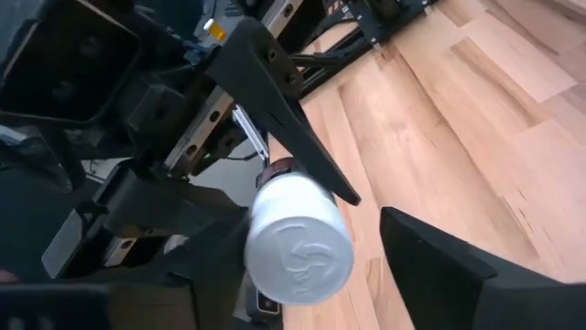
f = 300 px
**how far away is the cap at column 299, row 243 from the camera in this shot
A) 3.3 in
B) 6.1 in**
A) 3.3 in

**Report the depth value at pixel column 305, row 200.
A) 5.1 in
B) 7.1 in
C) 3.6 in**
C) 3.6 in

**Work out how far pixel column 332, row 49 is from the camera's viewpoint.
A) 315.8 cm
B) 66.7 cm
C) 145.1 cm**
B) 66.7 cm

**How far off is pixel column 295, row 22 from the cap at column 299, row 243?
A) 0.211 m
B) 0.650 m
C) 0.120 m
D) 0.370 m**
C) 0.120 m

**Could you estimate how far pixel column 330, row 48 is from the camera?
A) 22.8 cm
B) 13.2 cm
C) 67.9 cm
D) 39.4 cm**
C) 67.9 cm

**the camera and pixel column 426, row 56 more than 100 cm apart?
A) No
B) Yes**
A) No

